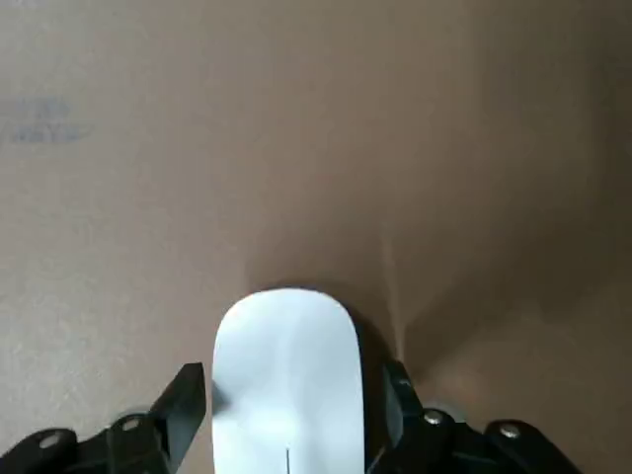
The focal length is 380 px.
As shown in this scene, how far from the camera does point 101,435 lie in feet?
0.326

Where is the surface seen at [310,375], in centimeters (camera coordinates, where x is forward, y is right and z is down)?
(14.2, -0.2, 5.1)

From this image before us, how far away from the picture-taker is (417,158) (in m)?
0.157

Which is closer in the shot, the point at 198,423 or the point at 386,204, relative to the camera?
the point at 198,423

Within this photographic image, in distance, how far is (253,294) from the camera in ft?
0.487

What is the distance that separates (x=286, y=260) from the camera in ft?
0.520

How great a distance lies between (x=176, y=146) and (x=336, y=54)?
76mm

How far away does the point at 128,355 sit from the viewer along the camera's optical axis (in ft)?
0.527

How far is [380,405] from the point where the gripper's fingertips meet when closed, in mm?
39

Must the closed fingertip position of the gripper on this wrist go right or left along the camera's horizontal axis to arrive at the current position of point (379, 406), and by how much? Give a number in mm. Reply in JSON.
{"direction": "right", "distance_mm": 35}

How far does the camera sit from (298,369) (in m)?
0.142

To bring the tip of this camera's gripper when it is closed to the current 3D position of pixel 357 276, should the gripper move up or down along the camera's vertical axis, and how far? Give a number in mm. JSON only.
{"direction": "up", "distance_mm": 39}

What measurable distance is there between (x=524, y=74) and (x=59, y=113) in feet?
0.630

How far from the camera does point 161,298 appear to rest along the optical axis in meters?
0.160

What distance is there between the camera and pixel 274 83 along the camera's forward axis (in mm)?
156

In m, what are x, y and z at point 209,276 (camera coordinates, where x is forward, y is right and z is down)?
(0.159, -0.045, 0.016)

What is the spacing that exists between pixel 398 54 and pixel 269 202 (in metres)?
0.080

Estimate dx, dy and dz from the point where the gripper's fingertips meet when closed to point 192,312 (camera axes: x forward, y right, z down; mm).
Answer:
(4, -44, -24)

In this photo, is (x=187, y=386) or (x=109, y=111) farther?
(x=109, y=111)

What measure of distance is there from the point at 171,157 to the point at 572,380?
192mm

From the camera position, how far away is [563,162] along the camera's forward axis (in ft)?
0.513

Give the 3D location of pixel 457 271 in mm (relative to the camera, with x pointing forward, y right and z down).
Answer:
(159, 58, 13)

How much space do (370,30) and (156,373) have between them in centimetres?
16.8

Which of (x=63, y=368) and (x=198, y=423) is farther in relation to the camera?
(x=63, y=368)

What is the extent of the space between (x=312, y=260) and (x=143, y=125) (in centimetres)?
8.9
